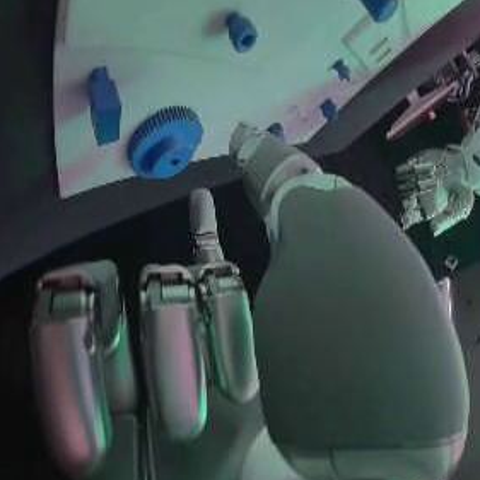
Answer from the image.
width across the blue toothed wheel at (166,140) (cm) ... 5.6
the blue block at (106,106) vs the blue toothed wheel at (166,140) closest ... blue block
